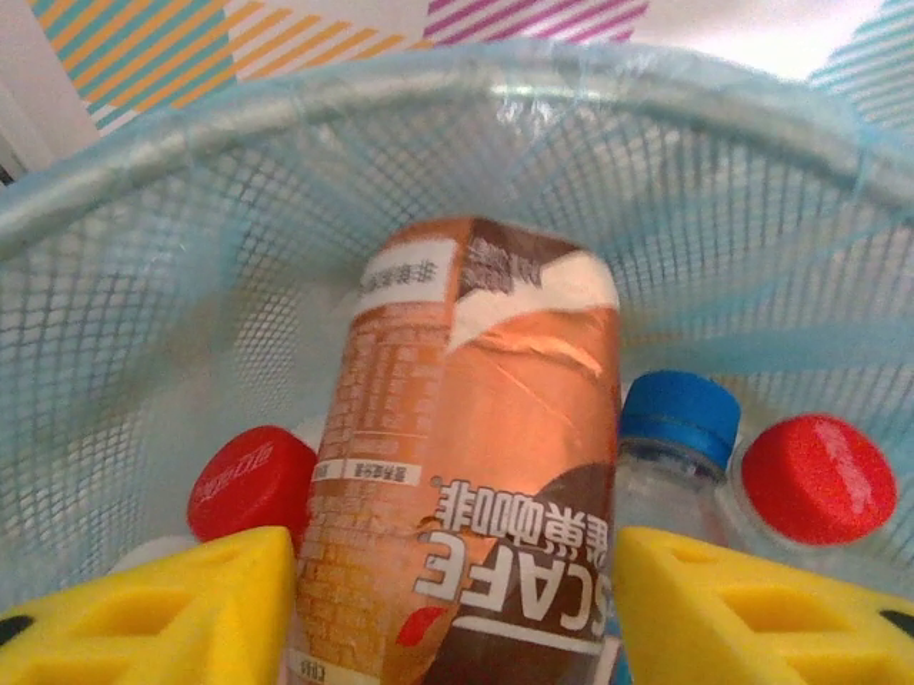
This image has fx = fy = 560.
**Question:** Suppose a grasp at the current spot misses the blue cap located at (680, 407). Seen from the camera, which side of the blue cap located at (680, 407) did the empty grasp land on, right or left?
1) left
2) right
**Answer:** 1) left

**Question:** Which way does the blue cap located at (680, 407) slide in the picture if it's pulled away from the red cap located at (820, 484), right or left?
1) left
2) right
**Answer:** 1) left

**Question:** Should the gripper head left in the camera's view if it wants to get sideways closer to the red cap located at (820, 484)?
1) yes
2) no
**Answer:** 2) no

